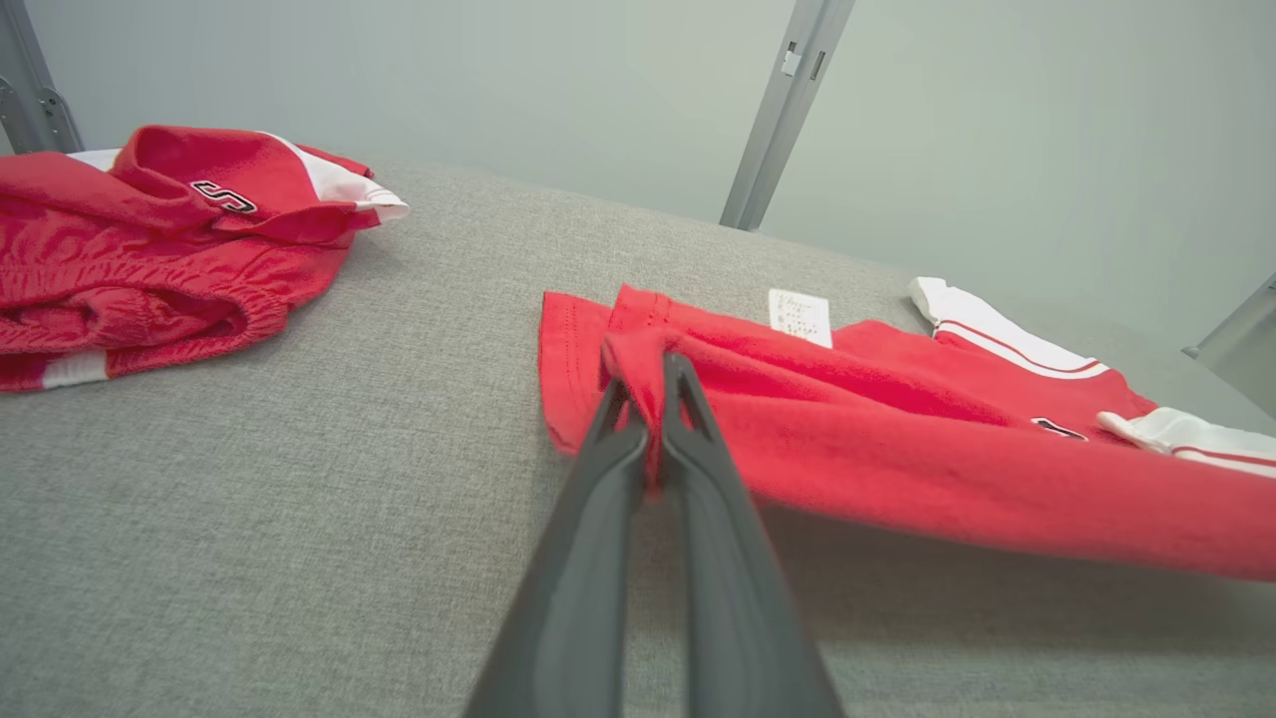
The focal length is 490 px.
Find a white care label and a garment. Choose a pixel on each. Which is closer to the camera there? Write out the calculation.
White care label: pixel (799, 310), depth ≈ 31.6 cm
Garment: pixel (179, 232), depth ≈ 19.7 cm
Compare the depths: 19.7 < 31.6
Answer: garment
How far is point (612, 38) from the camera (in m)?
0.576
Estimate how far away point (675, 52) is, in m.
0.588
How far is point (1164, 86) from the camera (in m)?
0.590
